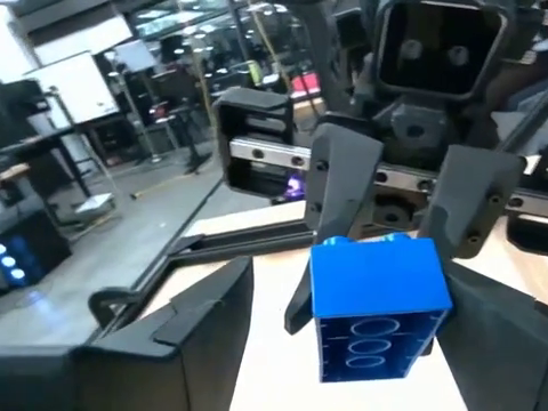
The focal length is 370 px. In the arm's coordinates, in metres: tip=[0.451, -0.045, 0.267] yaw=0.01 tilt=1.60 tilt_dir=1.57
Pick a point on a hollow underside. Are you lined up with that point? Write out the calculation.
Hollow underside: at (362, 341)
Going straight down, the gripper lands at: (359, 362)
Offset right in the picture ≈ 0.003 m
Offset up in the picture ≈ -0.014 m (measured in the arm's xy plane; from this camera angle, the point appears above the landing spot)
Picture right, in the arm's axes = (cos(yaw), sin(yaw)) = (cos(0.01), sin(0.01)) = (1.000, 0.010)
Picture up, in the arm's axes = (-sin(yaw), cos(yaw)) = (-0.010, 1.000)
Move = offset right * picture right + offset up * picture up = 0.003 * (1.000, 0.010) + (-0.014) * (-0.010, 1.000) = (0.003, -0.014) m
Goal = tip + move = (0.451, -0.045) + (0.003, -0.014) = (0.454, -0.059) m
Length of the move = sqrt(0.003^2 + (-0.014)^2) = 0.014 m
Lined up (within 0.02 m)? 0.014 < 0.02, so yes
